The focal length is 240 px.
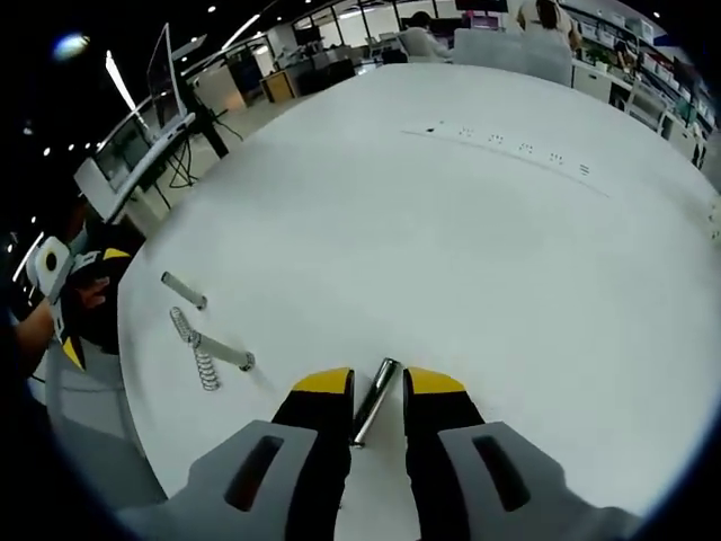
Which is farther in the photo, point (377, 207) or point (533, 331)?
point (377, 207)

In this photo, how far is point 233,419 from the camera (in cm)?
13.4

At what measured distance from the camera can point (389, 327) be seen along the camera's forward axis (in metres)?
0.154

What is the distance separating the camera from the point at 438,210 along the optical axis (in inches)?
7.99

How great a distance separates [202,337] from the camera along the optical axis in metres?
0.118

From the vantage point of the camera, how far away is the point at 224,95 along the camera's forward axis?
11.760 ft

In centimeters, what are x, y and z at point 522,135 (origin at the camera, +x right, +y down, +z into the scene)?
(21.6, -18.3, 25.3)

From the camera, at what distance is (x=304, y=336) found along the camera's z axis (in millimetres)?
164

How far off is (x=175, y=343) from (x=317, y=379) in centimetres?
22.1

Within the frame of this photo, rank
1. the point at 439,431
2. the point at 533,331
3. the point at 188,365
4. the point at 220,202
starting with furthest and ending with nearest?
the point at 220,202
the point at 188,365
the point at 533,331
the point at 439,431

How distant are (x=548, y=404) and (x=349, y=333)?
143 mm

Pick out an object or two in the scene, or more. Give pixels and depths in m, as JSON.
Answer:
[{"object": "pin", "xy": [373, 401], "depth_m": 0.122}]

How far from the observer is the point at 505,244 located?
0.167 metres

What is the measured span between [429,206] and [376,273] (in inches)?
3.21

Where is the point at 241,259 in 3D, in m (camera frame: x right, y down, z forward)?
(-0.139, -0.005, 0.231)

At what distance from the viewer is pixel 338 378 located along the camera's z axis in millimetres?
95

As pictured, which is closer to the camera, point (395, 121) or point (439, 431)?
point (439, 431)

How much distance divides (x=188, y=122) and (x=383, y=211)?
0.433 m
